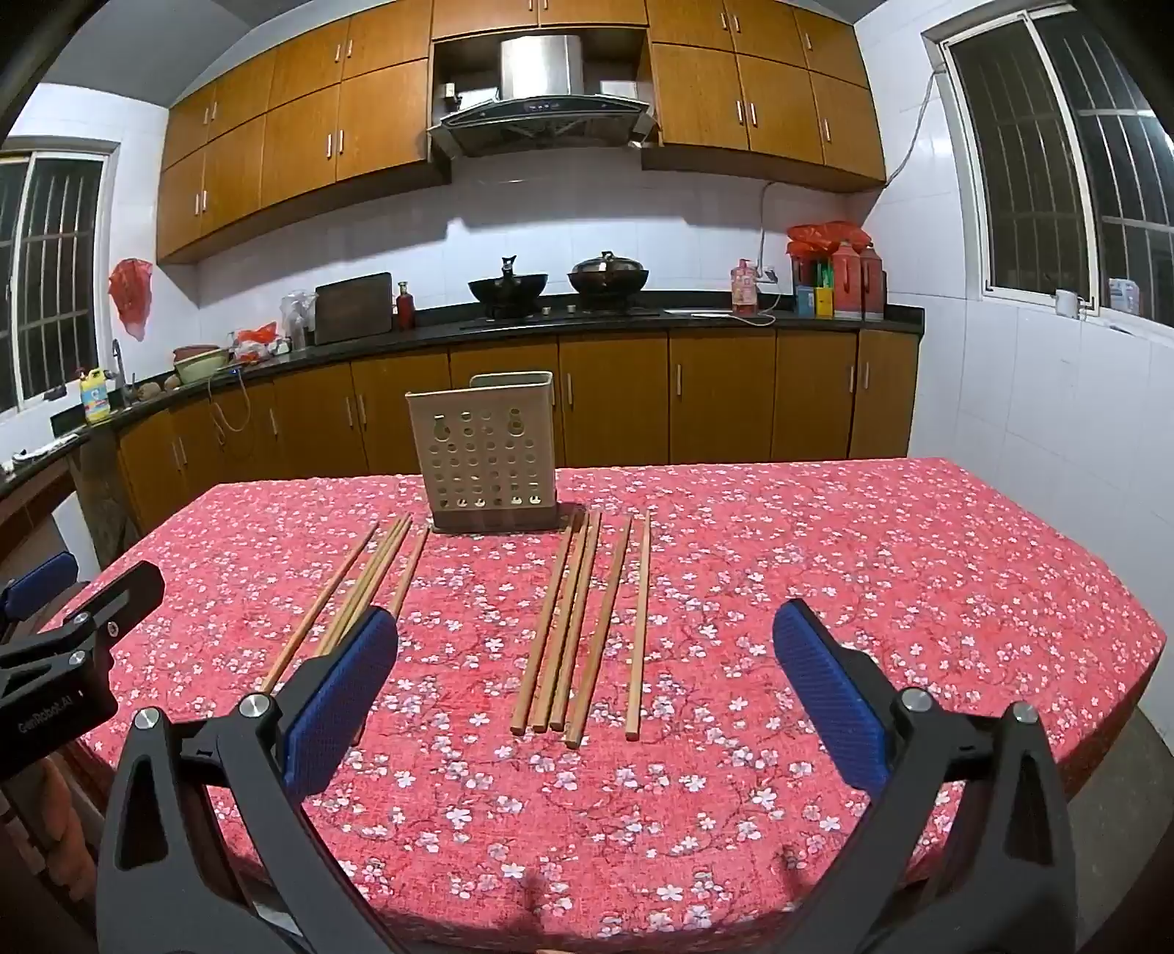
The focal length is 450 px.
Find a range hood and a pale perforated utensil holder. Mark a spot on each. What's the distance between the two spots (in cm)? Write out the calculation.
Range hood: at (544, 107), depth ≈ 125.8 cm
Pale perforated utensil holder: at (486, 435), depth ≈ 40.0 cm
Offset across the image ≈ 132.8 cm
Depth offset = 125.8 - 40.0 = 85.8 cm
Distance = √(offset across the image² + depth offset²) = √(132.8² + 85.8²) = 158.1 cm
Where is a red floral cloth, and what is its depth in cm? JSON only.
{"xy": [478, 836], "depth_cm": 15.7}
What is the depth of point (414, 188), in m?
1.672
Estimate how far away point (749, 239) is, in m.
1.865
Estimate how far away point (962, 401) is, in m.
1.313
